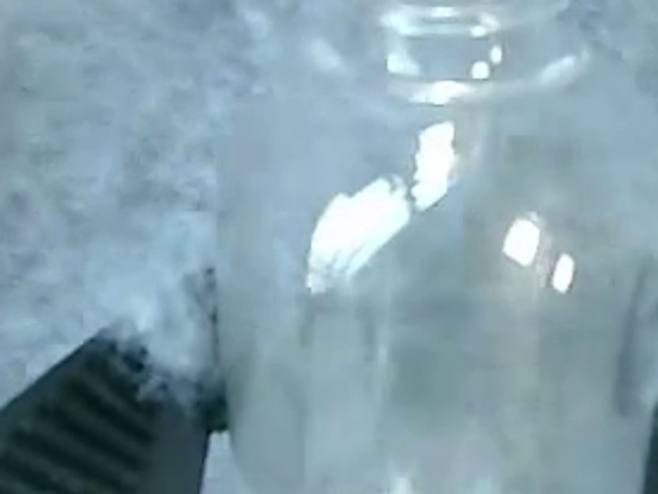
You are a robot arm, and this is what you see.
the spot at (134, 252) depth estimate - 6.0 in
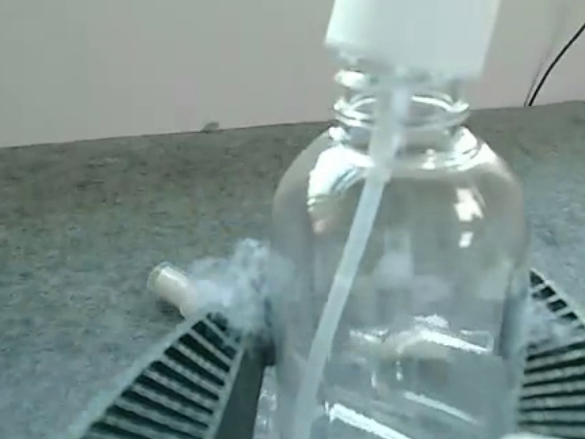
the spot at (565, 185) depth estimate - 20.5 in
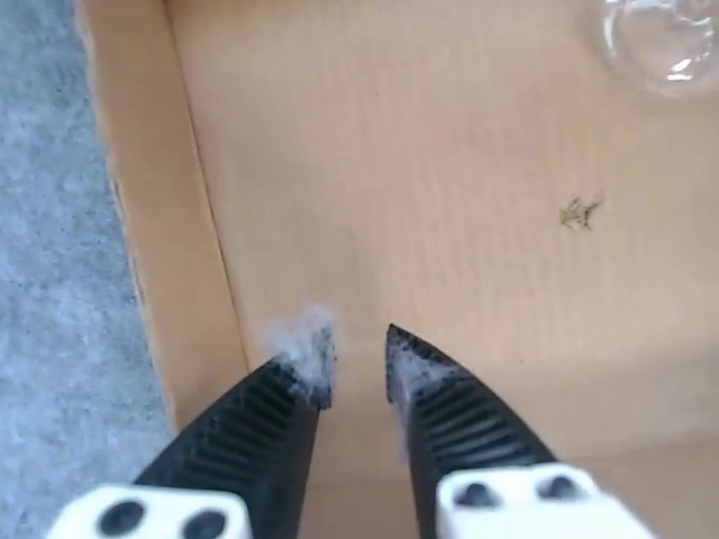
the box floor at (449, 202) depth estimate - 4.9 in
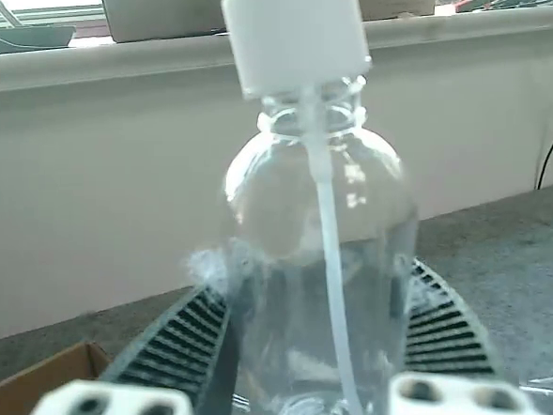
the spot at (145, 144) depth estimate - 17.3 in
